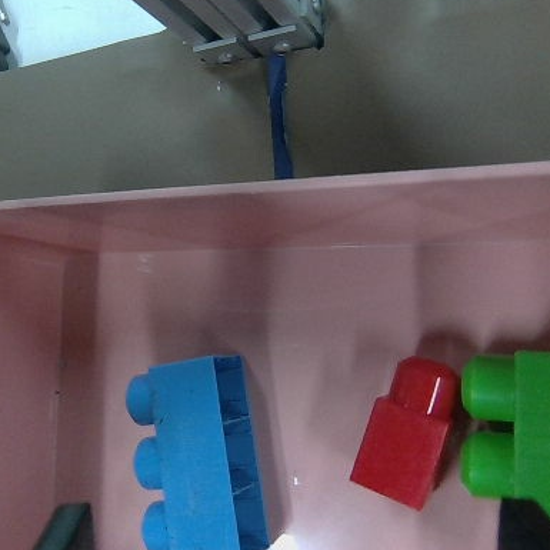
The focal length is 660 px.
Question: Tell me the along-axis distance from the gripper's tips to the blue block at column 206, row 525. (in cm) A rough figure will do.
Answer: 14cm

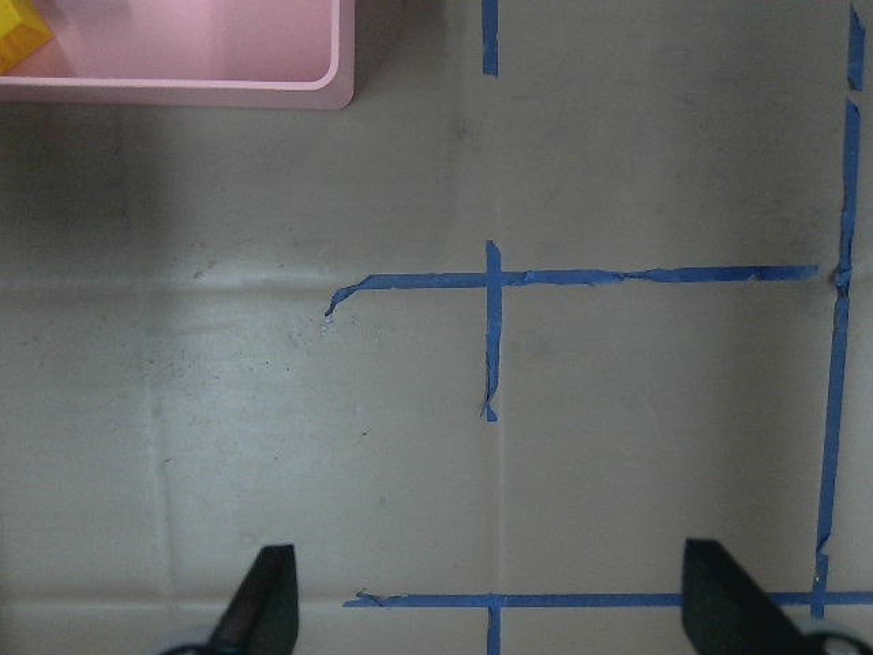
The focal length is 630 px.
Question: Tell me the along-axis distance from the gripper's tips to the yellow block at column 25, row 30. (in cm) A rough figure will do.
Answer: 25cm

